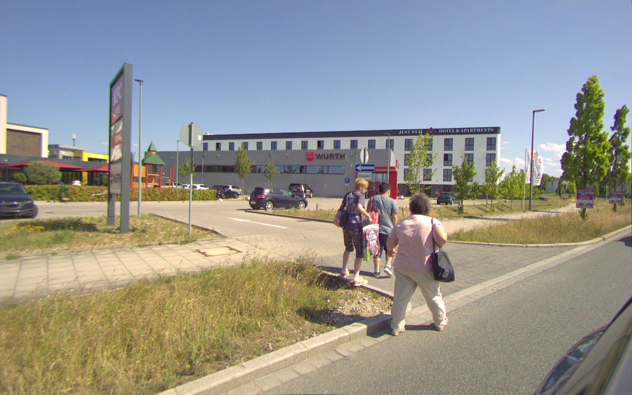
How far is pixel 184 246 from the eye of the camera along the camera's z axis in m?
7.57

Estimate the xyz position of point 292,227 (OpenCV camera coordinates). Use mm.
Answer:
(-665, 1119, 11119)

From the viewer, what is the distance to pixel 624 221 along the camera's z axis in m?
14.6

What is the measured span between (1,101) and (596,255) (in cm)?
4561

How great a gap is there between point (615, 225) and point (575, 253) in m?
7.35

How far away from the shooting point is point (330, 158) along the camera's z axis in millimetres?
46828

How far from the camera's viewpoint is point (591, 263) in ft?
22.9

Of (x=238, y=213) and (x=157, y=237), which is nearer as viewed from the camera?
(x=157, y=237)

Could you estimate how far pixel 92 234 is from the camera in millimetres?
8351

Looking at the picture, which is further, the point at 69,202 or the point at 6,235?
the point at 69,202

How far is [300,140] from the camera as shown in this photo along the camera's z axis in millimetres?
79954

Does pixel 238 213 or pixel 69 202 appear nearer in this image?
pixel 238 213

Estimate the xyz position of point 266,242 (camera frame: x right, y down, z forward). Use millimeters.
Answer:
(-1141, 1194, 8250)

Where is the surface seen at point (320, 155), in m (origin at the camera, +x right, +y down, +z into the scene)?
(1.26, -5.27, 47.22)

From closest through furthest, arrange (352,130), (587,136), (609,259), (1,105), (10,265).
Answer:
(10,265)
(609,259)
(587,136)
(1,105)
(352,130)

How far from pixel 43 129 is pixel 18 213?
1177 inches

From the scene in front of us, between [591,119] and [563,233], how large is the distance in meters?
8.42

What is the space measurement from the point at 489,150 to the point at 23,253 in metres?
74.3

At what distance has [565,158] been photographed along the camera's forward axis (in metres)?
15.9

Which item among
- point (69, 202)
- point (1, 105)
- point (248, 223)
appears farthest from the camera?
point (1, 105)

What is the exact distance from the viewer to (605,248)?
8952 mm

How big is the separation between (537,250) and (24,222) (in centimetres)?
1660

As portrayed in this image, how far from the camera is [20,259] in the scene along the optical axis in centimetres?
596
